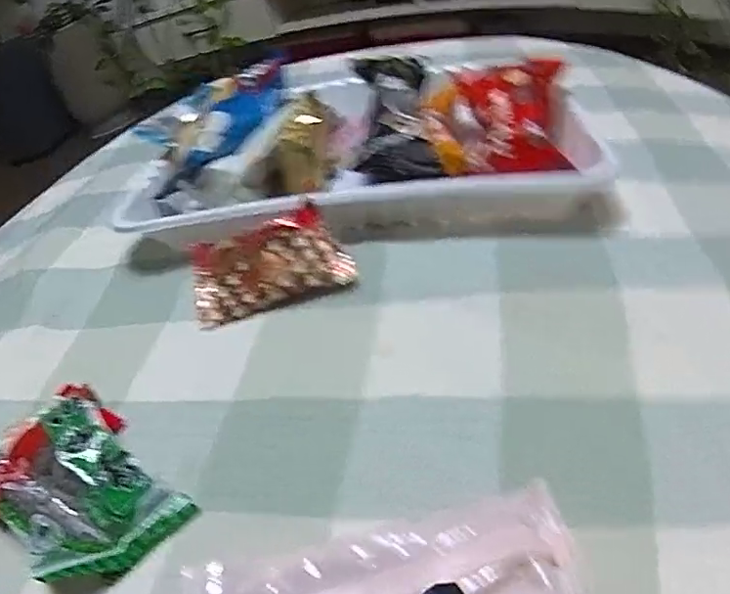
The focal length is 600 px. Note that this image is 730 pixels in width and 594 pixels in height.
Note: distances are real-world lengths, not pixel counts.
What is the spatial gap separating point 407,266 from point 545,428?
11.0 cm

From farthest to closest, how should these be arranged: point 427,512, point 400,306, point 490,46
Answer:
1. point 490,46
2. point 400,306
3. point 427,512

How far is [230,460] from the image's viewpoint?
0.686 ft

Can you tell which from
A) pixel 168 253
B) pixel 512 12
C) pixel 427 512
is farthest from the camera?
pixel 512 12

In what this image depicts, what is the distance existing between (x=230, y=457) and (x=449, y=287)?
12.4cm

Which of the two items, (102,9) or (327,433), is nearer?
(327,433)

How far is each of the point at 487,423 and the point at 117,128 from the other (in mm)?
2375

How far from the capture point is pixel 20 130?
2.230 metres

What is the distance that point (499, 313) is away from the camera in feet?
0.828

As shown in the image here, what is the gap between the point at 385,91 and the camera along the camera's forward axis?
336 millimetres

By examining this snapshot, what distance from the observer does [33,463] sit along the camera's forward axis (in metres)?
0.184

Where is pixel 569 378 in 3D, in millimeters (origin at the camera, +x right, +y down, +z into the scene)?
(78, 27, 218)

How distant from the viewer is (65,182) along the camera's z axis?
0.494 metres

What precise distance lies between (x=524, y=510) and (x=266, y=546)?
0.082 m

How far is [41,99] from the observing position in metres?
2.180

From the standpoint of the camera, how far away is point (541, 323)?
0.798 feet

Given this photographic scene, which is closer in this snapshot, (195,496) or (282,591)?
(282,591)

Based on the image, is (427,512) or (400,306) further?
(400,306)

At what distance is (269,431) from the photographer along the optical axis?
218mm

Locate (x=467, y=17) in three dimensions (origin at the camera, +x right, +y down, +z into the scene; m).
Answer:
(0.403, -0.966, 1.904)

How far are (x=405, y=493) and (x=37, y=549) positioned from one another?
130mm

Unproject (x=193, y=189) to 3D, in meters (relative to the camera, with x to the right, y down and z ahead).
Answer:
(-0.094, -0.064, 0.331)

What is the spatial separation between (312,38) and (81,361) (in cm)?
200.8
